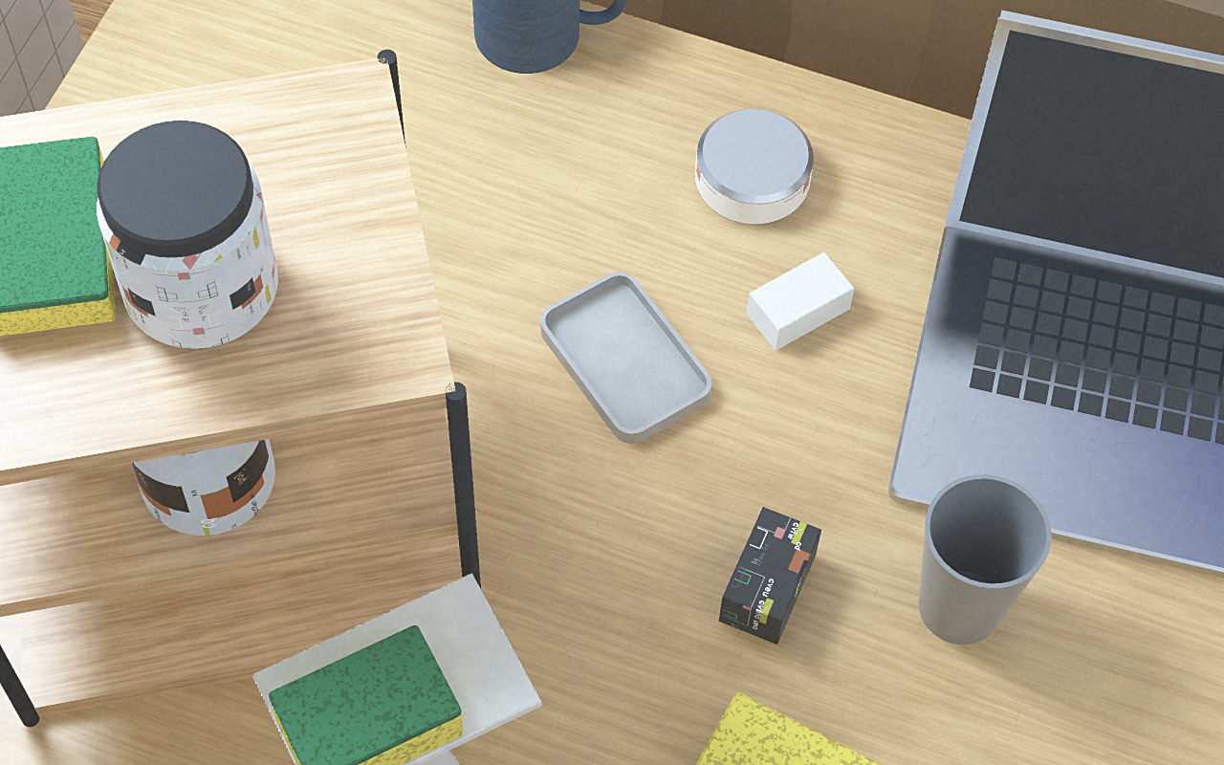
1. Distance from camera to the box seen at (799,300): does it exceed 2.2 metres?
No.
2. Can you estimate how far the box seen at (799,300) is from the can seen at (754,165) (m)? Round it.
About 0.1 metres.
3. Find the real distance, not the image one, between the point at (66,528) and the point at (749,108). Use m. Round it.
About 0.6 metres.
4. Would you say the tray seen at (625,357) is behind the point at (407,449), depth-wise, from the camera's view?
Yes.
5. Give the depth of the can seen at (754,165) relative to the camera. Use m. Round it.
About 1.6 metres.
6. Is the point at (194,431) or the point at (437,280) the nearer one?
The point at (194,431).
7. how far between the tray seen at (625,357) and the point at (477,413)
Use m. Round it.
About 0.1 metres.
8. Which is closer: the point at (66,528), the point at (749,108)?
The point at (66,528).
